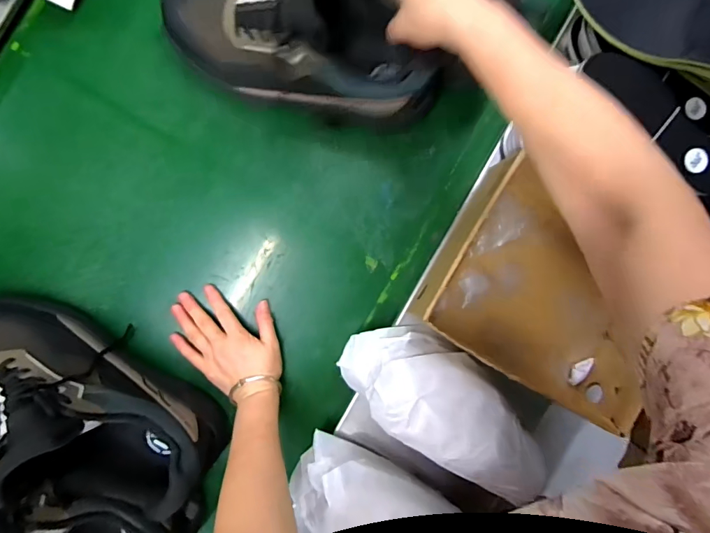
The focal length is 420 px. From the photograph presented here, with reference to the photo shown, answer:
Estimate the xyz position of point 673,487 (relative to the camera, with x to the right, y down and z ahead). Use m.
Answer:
(0.143, 0.099, 0.189)

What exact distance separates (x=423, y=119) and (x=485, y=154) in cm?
9.3

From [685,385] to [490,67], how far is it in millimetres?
254

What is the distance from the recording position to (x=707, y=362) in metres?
0.213

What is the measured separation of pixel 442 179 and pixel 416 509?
15.55 inches

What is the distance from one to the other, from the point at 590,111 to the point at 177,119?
438 millimetres

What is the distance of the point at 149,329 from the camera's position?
20.44 inches

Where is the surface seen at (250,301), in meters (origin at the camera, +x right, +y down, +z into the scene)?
(-0.133, 0.045, 0.535)

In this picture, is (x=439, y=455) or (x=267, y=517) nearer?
(x=267, y=517)

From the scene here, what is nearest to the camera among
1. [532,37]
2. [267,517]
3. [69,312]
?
[532,37]

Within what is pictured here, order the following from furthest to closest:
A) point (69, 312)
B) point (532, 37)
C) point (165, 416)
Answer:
point (69, 312)
point (165, 416)
point (532, 37)

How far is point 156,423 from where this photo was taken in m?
0.432

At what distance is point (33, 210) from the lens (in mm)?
485

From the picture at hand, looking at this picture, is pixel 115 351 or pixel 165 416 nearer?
pixel 165 416

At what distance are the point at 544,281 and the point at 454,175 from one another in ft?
0.576

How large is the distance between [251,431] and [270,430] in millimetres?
21

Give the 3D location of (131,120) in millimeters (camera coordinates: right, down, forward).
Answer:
(-265, -173, 499)

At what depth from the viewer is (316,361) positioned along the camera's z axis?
0.548 meters

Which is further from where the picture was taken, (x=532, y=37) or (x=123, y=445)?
(x=123, y=445)

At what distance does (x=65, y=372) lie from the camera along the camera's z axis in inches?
16.58

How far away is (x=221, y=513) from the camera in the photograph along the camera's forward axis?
1.303 feet

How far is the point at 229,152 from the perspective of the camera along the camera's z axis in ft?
1.694

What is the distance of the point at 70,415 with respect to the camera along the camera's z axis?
0.384 metres
